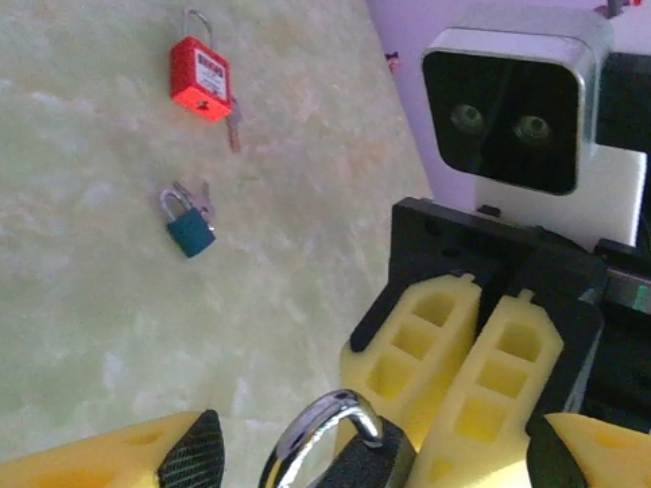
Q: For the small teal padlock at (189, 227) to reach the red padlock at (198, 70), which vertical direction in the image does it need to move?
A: up
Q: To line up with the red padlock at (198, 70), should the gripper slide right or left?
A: left
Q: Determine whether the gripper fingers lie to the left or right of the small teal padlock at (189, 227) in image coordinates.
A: right
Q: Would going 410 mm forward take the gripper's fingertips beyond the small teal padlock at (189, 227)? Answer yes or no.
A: yes
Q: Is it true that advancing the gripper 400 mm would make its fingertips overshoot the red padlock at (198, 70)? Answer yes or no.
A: yes
